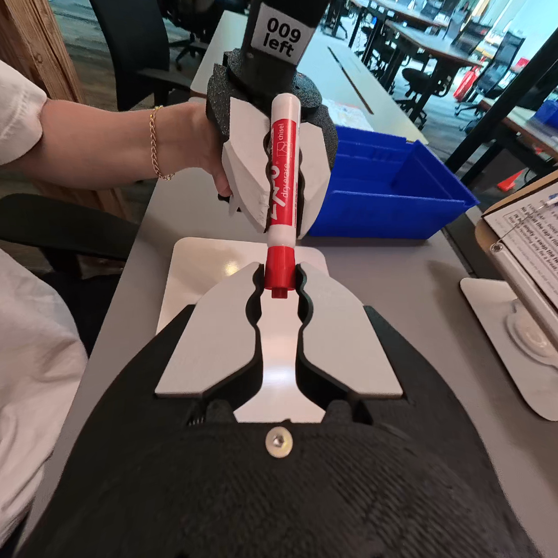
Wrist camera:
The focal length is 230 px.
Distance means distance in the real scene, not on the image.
Operator: How far apart, point to point, are pixel (448, 148) and pixel (335, 350)?
Robot: 398.1 centimetres.
Operator: Which is farther away in this picture, pixel (465, 228) or pixel (466, 505)?
Robot: Pixel (465, 228).
Operator: how far is pixel (291, 321) from pixel (466, 505) in real life
Robot: 26.8 centimetres.
Operator: What is the distance between the camera and pixel (428, 362)?
Robot: 7.2 centimetres.
Operator: What distance is pixel (291, 321) from the camera at?
Robot: 30.9 centimetres.
